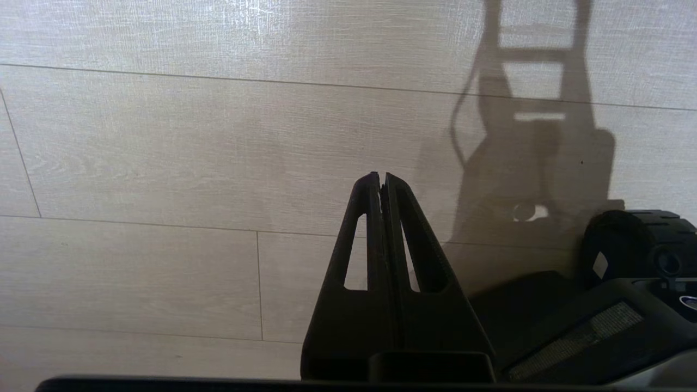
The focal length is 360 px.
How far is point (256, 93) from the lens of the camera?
0.413 m

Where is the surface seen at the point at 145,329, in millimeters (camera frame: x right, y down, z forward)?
(-323, 206, 555)

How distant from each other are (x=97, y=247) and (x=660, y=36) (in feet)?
2.459

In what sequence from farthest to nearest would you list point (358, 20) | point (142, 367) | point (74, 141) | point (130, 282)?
1. point (142, 367)
2. point (130, 282)
3. point (74, 141)
4. point (358, 20)

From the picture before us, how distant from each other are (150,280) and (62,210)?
0.148m

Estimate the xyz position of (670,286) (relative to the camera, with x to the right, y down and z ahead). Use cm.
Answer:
(27.5, 7.5, 30.0)

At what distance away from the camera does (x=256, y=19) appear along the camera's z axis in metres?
0.382

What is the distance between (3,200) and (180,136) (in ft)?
0.901

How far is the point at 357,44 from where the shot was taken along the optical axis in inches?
15.42

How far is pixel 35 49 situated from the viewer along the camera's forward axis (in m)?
0.397

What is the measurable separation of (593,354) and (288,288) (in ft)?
1.224

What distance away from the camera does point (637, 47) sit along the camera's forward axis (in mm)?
389

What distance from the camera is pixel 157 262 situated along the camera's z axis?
0.505 meters

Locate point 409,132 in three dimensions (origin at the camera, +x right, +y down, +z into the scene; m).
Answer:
(0.073, -0.081, 0.429)

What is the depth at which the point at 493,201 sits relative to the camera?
1.517 feet

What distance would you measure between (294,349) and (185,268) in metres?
0.211

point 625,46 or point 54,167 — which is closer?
point 625,46

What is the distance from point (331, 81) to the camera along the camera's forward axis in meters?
0.407

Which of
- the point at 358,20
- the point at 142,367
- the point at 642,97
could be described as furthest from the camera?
the point at 142,367

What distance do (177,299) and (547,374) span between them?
48.7cm

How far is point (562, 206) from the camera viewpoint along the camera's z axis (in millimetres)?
465

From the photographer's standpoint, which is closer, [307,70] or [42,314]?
[307,70]

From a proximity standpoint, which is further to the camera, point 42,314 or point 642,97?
point 42,314
